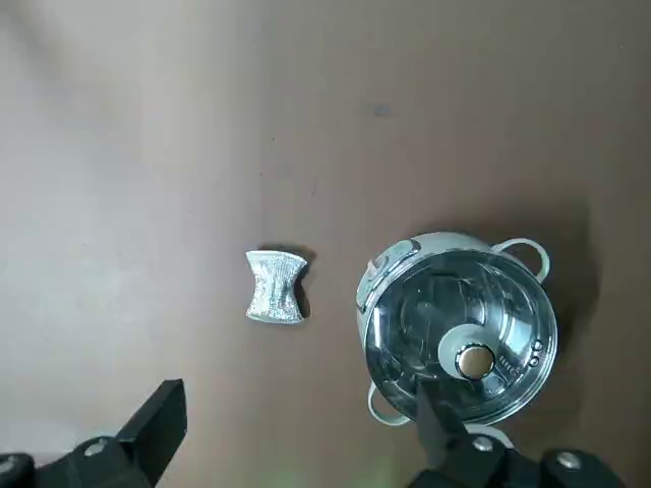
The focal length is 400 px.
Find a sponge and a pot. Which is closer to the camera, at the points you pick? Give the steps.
Sponge: at (277, 287), depth ≈ 61.6 cm
Pot: at (458, 341), depth ≈ 44.8 cm
Compare the depths: 44.8 < 61.6
Closer to the camera: pot
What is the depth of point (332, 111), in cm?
58.3
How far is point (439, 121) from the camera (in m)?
0.578
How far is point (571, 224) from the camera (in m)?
0.592
